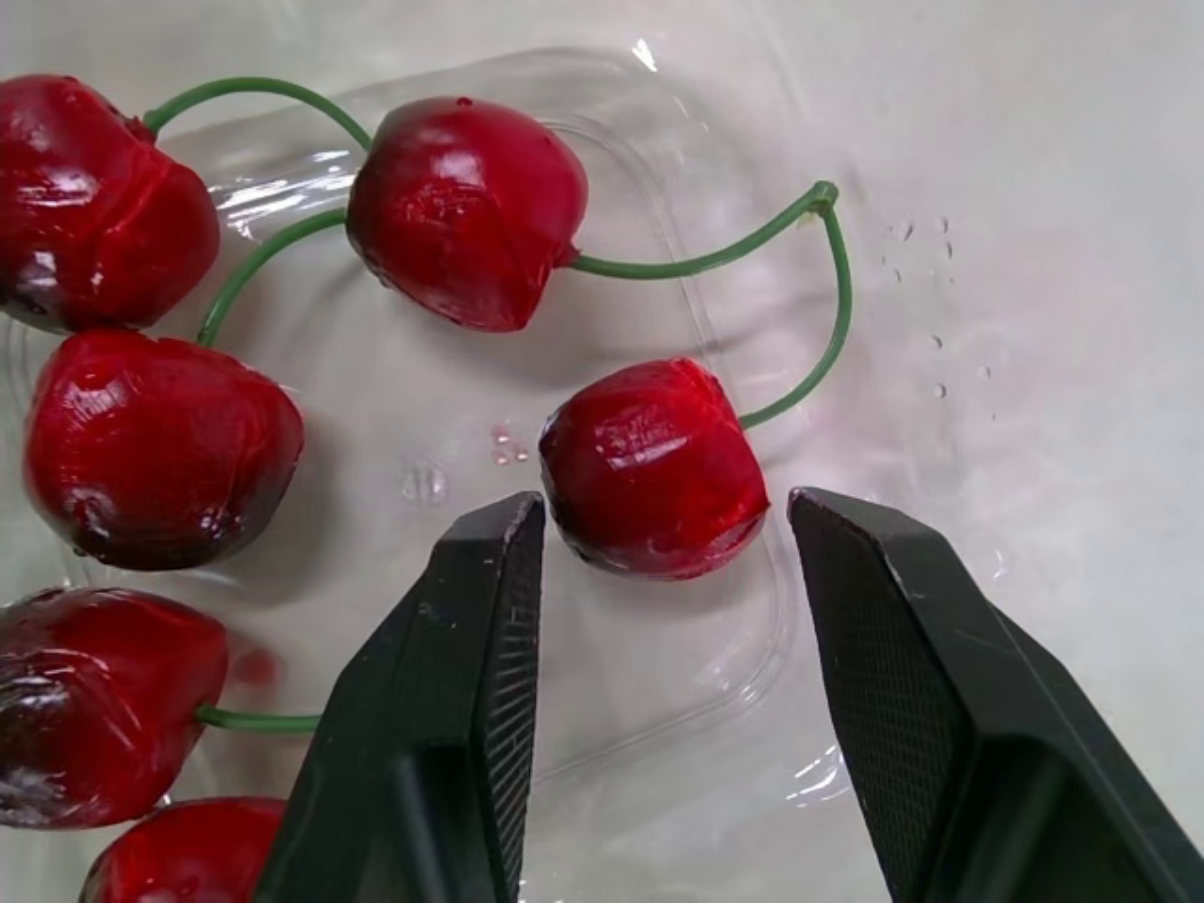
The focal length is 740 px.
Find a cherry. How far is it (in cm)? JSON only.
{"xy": [160, 446], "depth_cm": 8.8}
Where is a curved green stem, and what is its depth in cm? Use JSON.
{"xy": [821, 196], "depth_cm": 11.6}
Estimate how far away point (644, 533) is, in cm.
9.2
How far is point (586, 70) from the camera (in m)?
0.116
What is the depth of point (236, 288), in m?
0.110
